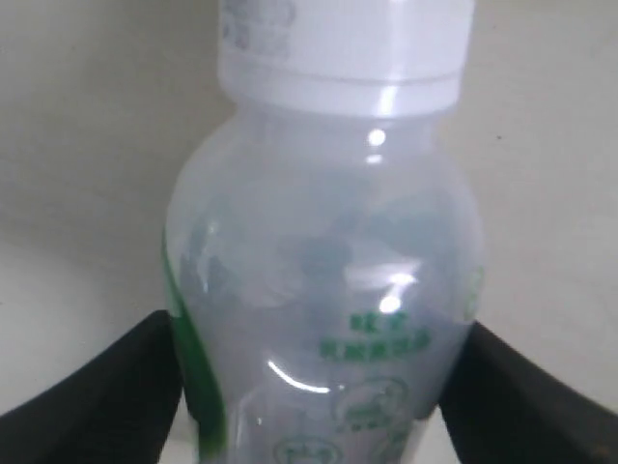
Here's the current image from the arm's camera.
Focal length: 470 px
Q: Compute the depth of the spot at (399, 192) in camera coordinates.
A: Measured from the camera, the spot at (399, 192) is 12.5 centimetres away.
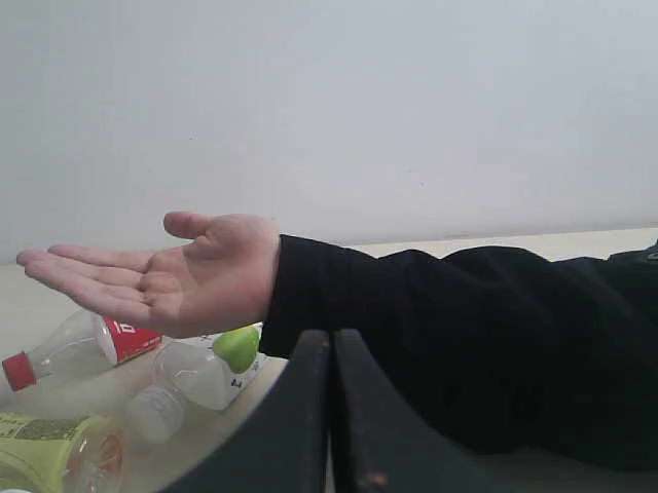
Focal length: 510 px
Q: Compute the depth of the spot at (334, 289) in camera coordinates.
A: Measured from the camera, the spot at (334, 289) is 29.5 centimetres away.
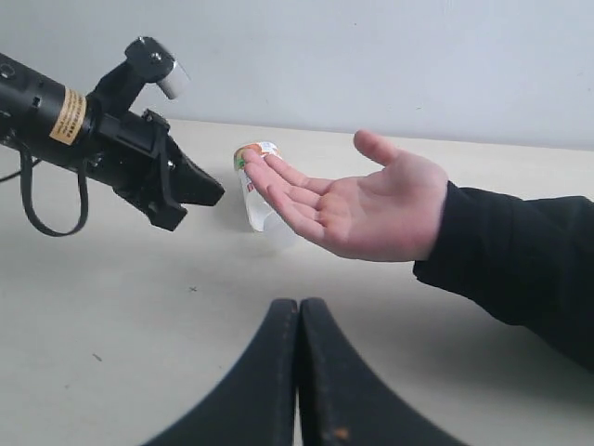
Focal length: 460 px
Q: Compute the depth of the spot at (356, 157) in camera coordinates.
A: Measured from the camera, the spot at (356, 157) is 68.7 centimetres away.
